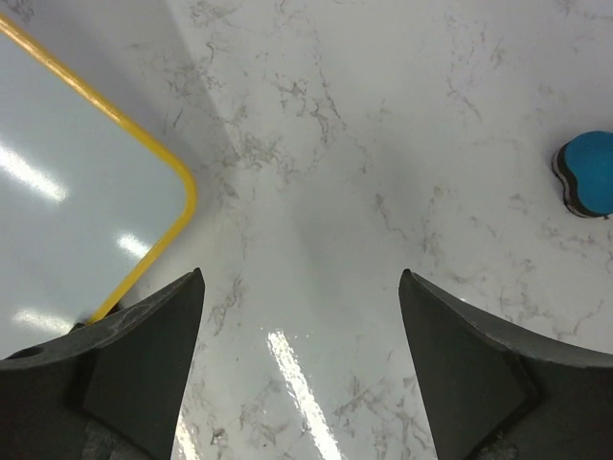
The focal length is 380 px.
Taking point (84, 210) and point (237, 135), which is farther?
point (237, 135)

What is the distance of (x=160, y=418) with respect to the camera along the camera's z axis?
0.347 ft

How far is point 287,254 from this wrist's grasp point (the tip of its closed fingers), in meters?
0.076

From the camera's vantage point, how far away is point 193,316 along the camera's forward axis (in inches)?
5.39

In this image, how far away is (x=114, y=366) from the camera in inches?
3.18

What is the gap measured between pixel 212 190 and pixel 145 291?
0.081 metres

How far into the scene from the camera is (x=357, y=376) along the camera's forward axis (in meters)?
0.210

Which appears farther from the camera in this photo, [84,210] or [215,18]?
[215,18]

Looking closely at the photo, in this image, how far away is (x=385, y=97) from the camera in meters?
0.214

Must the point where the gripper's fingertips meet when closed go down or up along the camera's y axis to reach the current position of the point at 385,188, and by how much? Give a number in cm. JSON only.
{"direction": "up", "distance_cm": 4.5}

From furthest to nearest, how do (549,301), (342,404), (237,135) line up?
(237,135) > (342,404) > (549,301)

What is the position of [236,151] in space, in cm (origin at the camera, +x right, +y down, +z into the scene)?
(-4.3, -5.0, 23.6)

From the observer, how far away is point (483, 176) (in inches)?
7.83

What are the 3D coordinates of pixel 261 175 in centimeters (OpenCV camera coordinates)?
(-2.6, -3.4, 23.1)

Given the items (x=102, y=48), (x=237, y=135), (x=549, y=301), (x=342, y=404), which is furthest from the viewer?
(x=102, y=48)

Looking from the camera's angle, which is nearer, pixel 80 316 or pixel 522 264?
pixel 522 264

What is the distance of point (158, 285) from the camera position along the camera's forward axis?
245mm

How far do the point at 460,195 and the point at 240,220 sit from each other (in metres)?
0.128

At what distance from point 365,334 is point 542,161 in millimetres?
131

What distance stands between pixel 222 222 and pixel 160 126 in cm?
8.1

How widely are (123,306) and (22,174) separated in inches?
4.11

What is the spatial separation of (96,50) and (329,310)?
24.9cm

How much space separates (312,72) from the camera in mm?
226

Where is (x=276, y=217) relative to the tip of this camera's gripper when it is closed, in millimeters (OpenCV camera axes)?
(-15, -29, 78)

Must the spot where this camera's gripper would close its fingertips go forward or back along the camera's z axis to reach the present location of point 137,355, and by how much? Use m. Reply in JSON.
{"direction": "back", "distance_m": 0.058}

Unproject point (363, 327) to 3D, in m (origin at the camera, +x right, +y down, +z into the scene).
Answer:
(0.033, 0.054, 0.211)

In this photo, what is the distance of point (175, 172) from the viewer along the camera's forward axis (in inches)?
7.69
